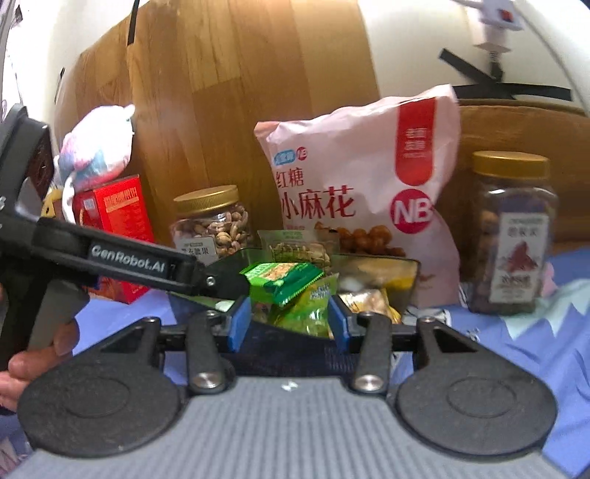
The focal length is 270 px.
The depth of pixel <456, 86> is 9.9 inches.
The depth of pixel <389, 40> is 10.2 inches.
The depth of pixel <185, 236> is 13.1 inches.
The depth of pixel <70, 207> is 12.8 inches.
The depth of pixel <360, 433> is 1.6 inches.
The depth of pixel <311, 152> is 10.9 inches.
